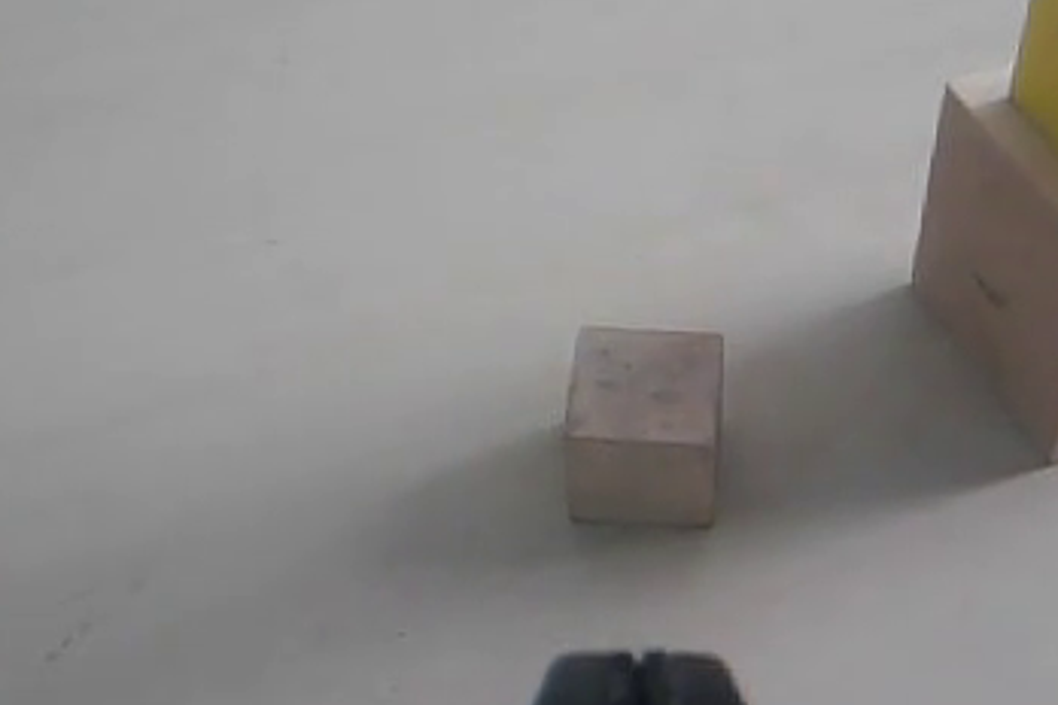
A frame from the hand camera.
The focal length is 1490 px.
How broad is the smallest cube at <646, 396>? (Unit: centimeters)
3.9 cm

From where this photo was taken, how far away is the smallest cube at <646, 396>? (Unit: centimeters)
39.4 cm

